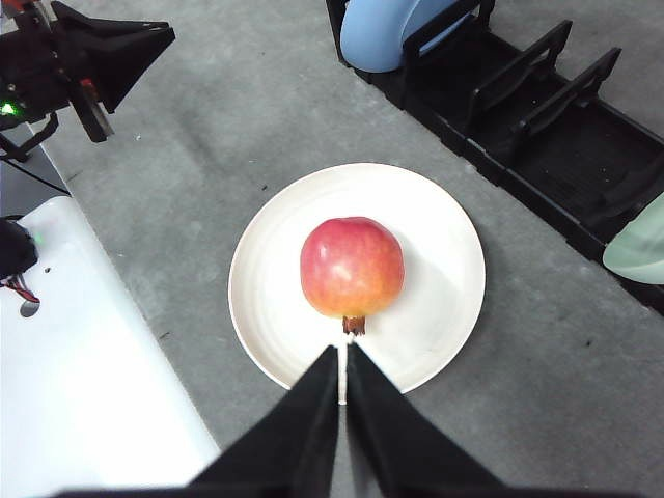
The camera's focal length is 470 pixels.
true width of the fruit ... 0.076 metres
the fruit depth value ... 0.315 metres
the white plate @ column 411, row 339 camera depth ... 0.358 metres
